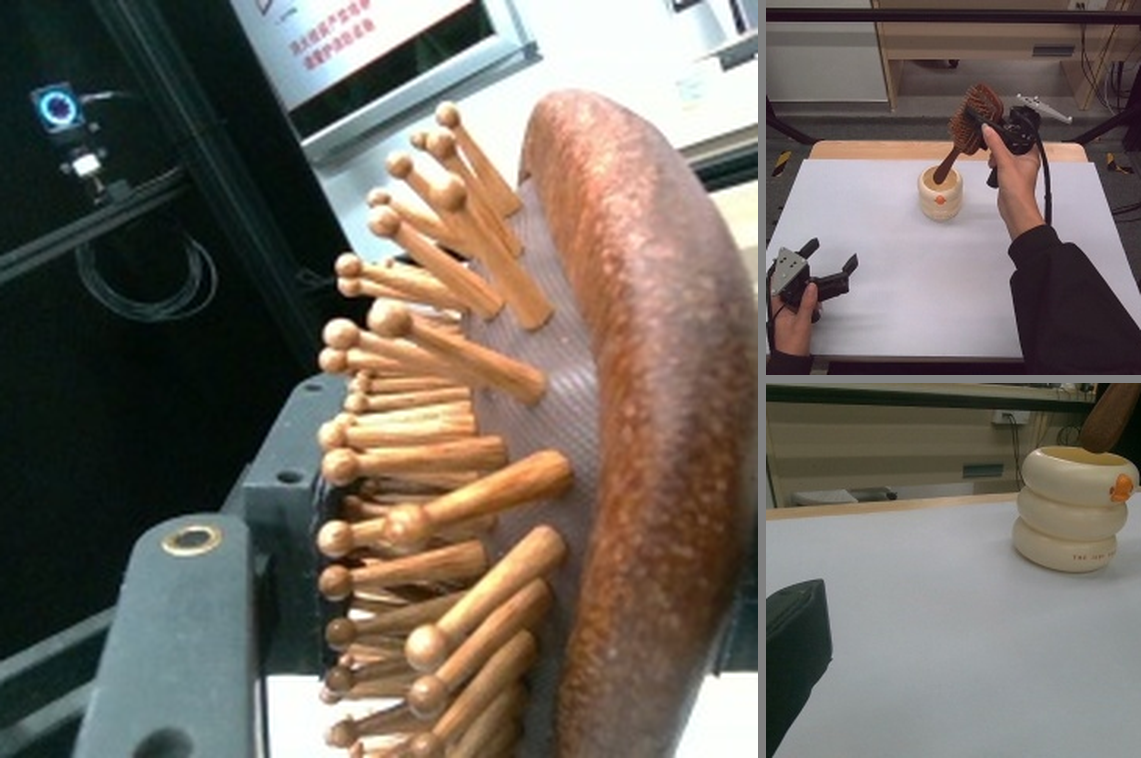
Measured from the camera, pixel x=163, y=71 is 4 feet away.
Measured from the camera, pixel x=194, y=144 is 4 feet away.
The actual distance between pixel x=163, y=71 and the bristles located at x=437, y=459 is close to 5 feet.
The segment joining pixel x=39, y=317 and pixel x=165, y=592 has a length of 5 feet.
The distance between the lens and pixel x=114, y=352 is 5 feet.
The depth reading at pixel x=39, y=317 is 4 feet.
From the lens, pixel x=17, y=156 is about 4 feet away.
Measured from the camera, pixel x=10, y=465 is 4 feet away.
